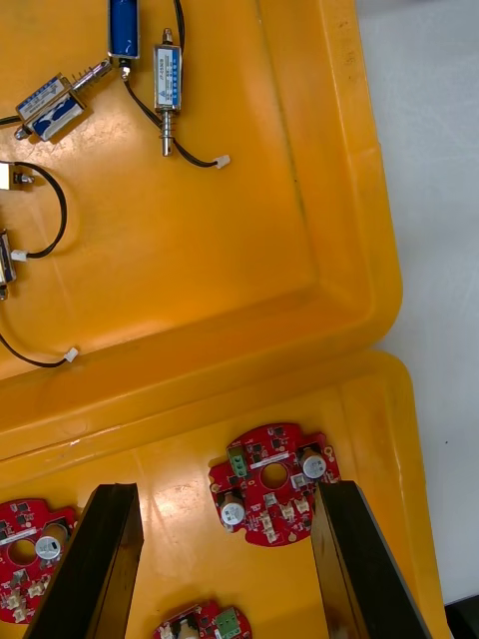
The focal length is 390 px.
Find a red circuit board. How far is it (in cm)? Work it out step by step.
Position in the image: (286, 513)
Opposite edges: (245, 528), (300, 428)
Size in the image = √((300 - 245)² + (528 - 428)²) = 114 px
Physical size ≈ 8.2 cm
Depth = focal length · physical size / size in the image = 390 · 8.2 / 114 = 28.1 cm
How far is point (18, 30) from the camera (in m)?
0.200
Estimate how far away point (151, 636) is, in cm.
30.5
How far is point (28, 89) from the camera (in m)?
0.207
